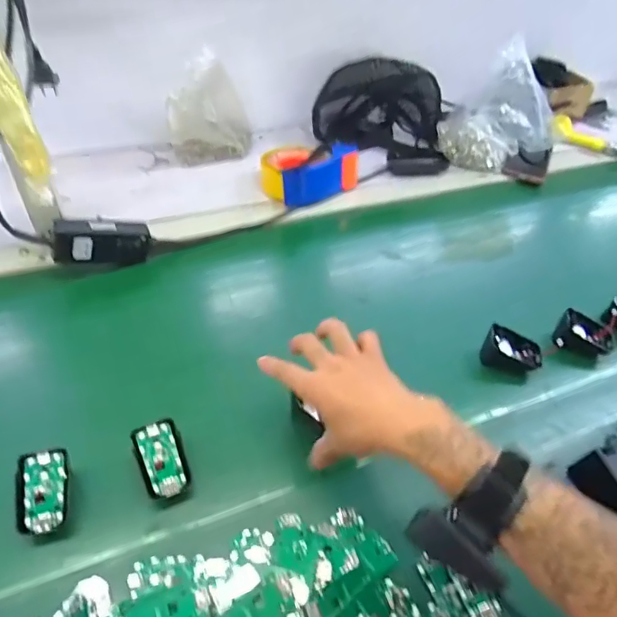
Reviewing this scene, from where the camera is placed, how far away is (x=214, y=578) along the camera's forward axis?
0.396 metres

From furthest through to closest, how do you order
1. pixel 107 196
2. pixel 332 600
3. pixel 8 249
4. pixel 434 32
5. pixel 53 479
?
pixel 434 32 → pixel 107 196 → pixel 8 249 → pixel 53 479 → pixel 332 600

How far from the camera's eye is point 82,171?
79.0 centimetres

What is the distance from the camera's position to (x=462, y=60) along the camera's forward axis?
1.545 m

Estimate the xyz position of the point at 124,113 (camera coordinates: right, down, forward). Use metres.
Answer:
(-0.374, -0.397, 1.016)

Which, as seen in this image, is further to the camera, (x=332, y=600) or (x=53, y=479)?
(x=53, y=479)

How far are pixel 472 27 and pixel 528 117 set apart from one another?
829mm

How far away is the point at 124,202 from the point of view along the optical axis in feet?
2.628

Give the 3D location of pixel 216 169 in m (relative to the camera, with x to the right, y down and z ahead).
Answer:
(-0.156, -0.237, 0.851)

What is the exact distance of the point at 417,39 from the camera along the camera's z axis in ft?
5.134

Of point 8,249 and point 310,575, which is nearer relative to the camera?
point 310,575

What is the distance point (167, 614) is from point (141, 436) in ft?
0.505

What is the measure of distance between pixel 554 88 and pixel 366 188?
1.638 feet

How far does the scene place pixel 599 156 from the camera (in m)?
1.004

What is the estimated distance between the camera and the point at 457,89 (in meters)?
1.605

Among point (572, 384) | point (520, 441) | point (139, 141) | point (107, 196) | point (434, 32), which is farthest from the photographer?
point (434, 32)

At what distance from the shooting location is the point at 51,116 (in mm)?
950

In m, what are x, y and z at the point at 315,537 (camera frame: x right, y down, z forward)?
(0.006, 0.200, 0.437)

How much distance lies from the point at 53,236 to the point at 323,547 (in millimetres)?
474

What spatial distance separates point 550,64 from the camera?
1077 millimetres

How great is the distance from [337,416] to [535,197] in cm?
74.0

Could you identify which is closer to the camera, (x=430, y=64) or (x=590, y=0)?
(x=590, y=0)

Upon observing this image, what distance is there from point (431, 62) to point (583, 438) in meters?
1.413
